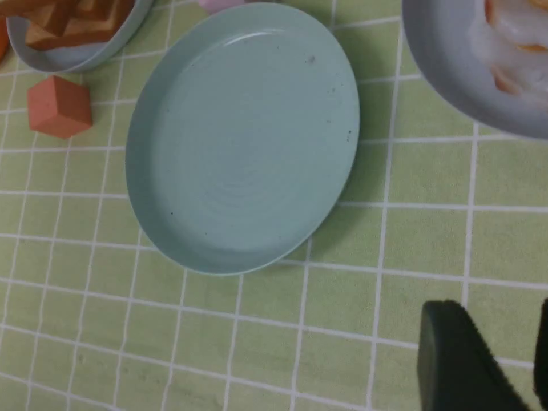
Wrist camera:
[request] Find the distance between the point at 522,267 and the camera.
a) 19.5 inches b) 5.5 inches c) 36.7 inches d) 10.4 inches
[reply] d
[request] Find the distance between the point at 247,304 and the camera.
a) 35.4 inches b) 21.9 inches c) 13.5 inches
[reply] c
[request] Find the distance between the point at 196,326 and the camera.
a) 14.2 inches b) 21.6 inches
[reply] a
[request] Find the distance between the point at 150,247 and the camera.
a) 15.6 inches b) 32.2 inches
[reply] a
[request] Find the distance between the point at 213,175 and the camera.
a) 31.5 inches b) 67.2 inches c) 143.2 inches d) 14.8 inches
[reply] d
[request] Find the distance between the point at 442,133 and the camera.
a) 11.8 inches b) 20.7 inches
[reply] a
